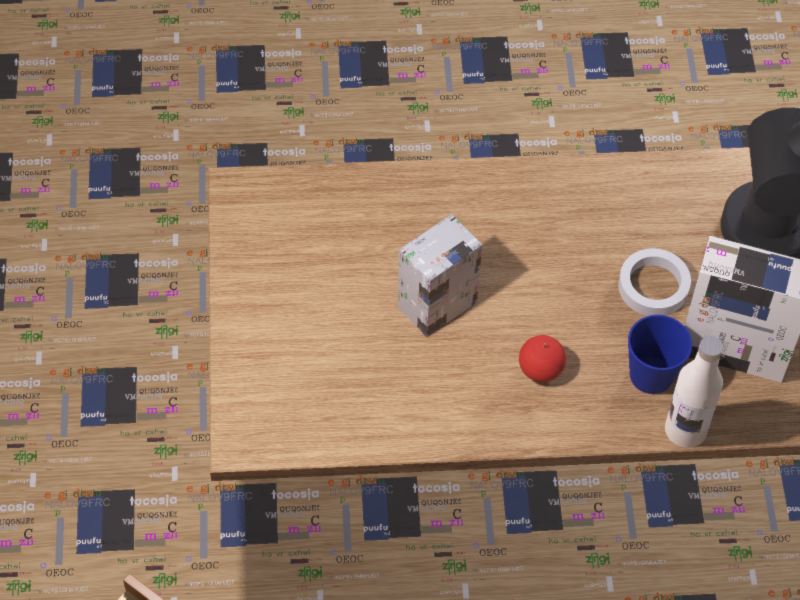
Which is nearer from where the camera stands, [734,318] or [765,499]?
[734,318]

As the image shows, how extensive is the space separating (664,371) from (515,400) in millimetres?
219

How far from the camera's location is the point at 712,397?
100.85 inches

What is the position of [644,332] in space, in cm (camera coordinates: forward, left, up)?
(270.3, -34.7, -4.6)

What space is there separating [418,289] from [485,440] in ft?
0.763

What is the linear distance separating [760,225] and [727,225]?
0.053 meters

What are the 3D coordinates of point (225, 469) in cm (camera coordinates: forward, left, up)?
(264.8, 24.3, -23.6)

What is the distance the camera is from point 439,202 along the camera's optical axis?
9.489 ft

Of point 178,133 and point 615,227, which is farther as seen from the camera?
point 178,133

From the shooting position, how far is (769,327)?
2.628 m

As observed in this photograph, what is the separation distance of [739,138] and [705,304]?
1.251 metres

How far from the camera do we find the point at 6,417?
11.314ft

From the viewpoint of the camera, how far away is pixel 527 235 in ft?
9.393

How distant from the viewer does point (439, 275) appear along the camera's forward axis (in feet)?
8.673

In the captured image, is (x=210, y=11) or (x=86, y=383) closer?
(x=86, y=383)

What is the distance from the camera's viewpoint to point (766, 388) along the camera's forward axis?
2.730m

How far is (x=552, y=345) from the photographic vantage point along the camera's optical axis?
105.96 inches
